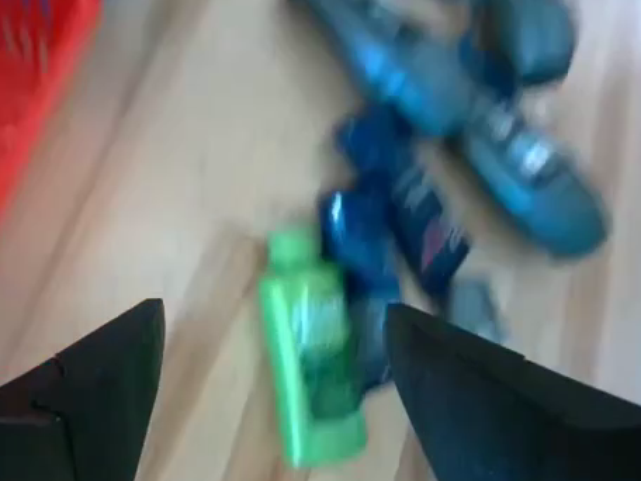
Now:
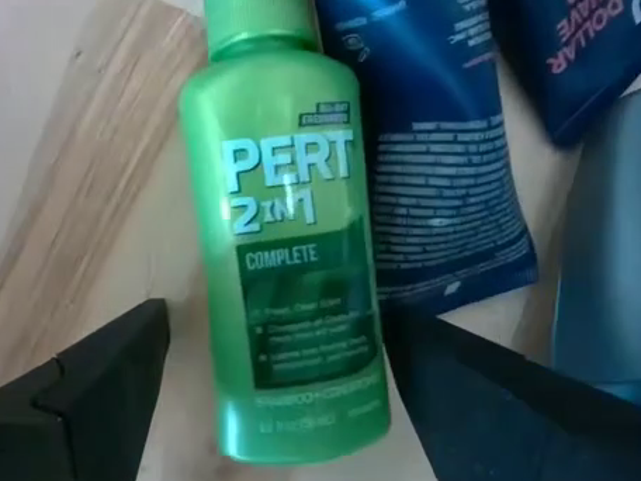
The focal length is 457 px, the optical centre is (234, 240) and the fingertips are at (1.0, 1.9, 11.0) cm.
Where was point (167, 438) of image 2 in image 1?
[243, 456]
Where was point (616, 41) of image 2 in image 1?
[444, 257]
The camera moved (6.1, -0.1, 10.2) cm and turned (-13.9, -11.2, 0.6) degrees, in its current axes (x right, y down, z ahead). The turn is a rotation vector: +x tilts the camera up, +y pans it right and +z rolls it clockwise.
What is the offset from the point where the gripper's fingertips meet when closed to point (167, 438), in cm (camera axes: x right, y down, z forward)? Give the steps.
Match in image 1: (243, 456)
Lens distortion: small
Without the rotation = (243, 456) rotated by (13.9, 11.2, -0.6) degrees = (332, 335)
Shift in x = 332 - 167 = 165 px
Pixels from centre = 332 - 234 = 98 px
Depth = (focal length * move right - pixels from centre * move ahead) / shift = (457 * 6.1 - 98 * 10.2) / 165 = (2787.7 - 999.6) / 165 = 1788.1 / 165 = 10.8 cm
Right of the camera = (x - centre x) * depth / focal length = (167 - 234) * 10.8 / 457 = -1.6 cm
Down from the camera = (y - centre y) * depth / focal length = (438 - 240) * 10.8 / 457 = 4.7 cm
From the fingertips = (right, down, depth) - fingertips = (-1.6, 4.7, 10.8) - (1.0, 1.9, 11.0) = (-2.6, 2.8, -0.2) cm
Between the fingers? no
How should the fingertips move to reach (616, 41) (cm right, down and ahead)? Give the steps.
Match in image 1: (444, 257)
Lens distortion: small
Without the rotation = (444, 257) rotated by (13.9, 11.2, -0.6) degrees = (571, 136)
Shift in y = 136 - 41 = 95 px
Pixels from centre = 136 - 240 = -104 px
Depth = (focal length * move down - pixels from centre * move ahead) / shift = (457 * (-0.1) - (-104) * 10.2) / 95 = (-45.7 - (-1060.8)) / 95 = 1015.1 / 95 = 10.7 cm
Right of the camera ~ 9.1 cm
Down from the camera ~ -4.7 cm
From the fingertips = (right, down, depth) - fingertips = (9.1, -4.7, 10.7) - (1.0, 1.9, 11.0) = (8.1, -6.6, -0.3) cm
Between the fingers? no
